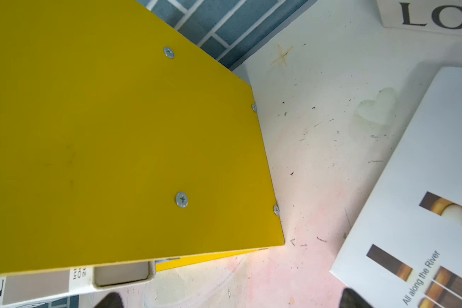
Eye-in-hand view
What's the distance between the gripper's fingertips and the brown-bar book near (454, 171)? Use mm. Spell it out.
one hundred seventy-eight millimetres

